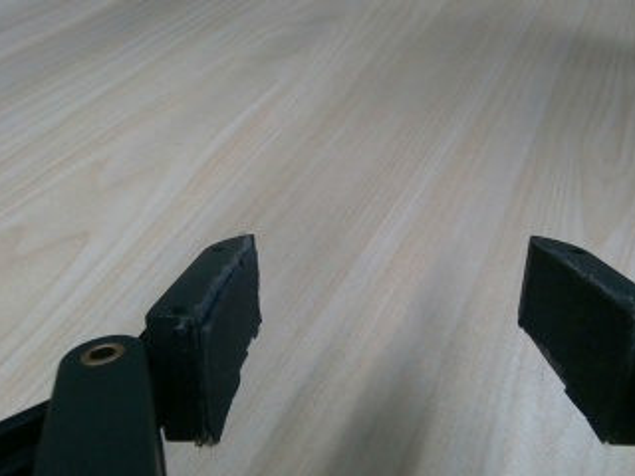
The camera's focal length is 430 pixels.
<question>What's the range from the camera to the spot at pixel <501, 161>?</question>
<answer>18.9 centimeters</answer>
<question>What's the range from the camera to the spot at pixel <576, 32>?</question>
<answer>25.5 centimeters</answer>
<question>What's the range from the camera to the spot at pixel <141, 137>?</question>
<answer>19.2 centimeters</answer>
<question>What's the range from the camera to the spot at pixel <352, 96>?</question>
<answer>21.2 centimeters</answer>
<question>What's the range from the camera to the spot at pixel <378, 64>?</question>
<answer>22.8 centimeters</answer>
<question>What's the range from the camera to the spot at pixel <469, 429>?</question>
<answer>12.5 centimeters</answer>
